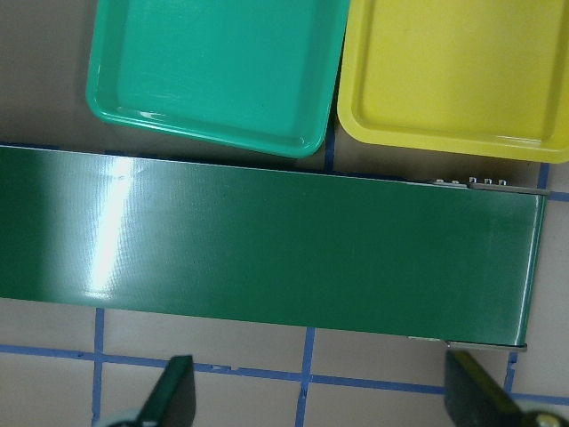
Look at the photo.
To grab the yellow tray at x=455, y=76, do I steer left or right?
Right.
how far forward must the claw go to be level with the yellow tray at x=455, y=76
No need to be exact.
Approximately 0.30m.
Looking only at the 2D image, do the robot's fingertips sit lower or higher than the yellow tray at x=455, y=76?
Lower.
